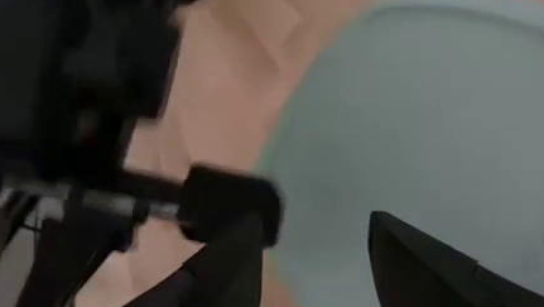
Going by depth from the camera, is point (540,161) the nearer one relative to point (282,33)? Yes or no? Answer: Yes
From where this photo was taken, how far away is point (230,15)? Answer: 45.3 cm
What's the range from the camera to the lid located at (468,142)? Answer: 23.0 cm
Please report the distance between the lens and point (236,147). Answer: 37.5 cm
